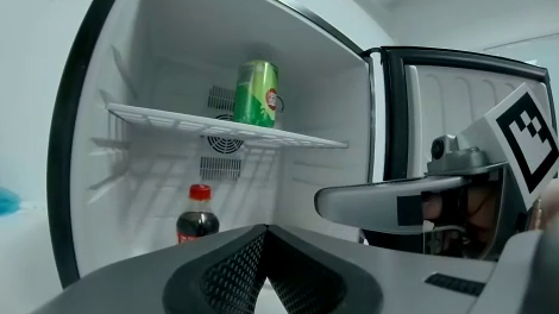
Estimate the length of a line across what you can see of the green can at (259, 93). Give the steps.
Real size ≈ 5.9 cm
Endpoints: (236, 91), (276, 95)
Size in pixels = √((276 - 236)² + (95 - 91)²) = 40 px
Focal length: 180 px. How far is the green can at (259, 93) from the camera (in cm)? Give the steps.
Depth = focal length × real size / size in pixels = 180 × 5.9 / 40 = 26.6 cm
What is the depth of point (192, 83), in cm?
32.6
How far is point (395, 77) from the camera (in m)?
0.249
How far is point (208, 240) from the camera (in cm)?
8.5
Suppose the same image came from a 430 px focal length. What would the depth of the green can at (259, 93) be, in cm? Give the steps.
Depth = focal length × real size / size in pixels = 430 × 5.9 / 40 = 63.4 cm
